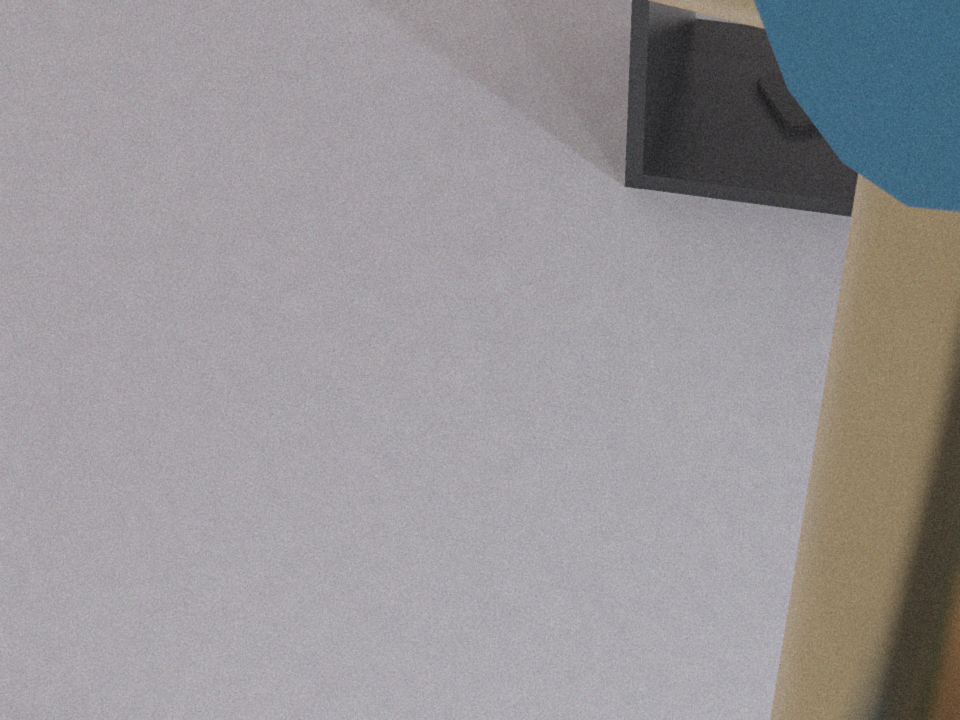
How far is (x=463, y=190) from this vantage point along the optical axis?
288.3 centimetres

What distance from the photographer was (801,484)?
8.538ft

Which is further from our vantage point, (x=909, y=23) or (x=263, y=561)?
(x=263, y=561)

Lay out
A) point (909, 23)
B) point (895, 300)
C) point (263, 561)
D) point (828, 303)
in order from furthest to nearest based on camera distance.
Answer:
point (828, 303) → point (263, 561) → point (895, 300) → point (909, 23)

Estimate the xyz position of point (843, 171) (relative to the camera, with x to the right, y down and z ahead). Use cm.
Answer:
(27.8, -14.4, 288.5)

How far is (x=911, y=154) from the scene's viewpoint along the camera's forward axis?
2.598 feet

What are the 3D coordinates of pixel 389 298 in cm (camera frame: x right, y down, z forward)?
(-6.6, -4.5, 277.1)

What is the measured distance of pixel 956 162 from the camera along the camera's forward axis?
78.1 centimetres

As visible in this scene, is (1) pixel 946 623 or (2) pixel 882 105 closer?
(2) pixel 882 105

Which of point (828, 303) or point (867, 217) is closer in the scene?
point (867, 217)

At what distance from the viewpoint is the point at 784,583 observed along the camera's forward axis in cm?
251.9

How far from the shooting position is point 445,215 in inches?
112.47

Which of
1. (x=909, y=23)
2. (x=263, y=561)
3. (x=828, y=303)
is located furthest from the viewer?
(x=828, y=303)

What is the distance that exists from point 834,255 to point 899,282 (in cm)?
199.0

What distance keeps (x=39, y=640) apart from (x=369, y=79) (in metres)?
0.705

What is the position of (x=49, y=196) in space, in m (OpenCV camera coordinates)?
(-0.328, -0.124, 2.872)

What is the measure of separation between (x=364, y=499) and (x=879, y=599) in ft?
5.582

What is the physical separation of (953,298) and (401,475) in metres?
1.786

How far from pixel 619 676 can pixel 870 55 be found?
167.4 cm

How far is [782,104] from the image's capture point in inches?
115.89

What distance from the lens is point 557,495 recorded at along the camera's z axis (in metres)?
2.591

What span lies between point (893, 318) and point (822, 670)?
0.115 metres

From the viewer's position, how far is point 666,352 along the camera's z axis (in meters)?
2.722
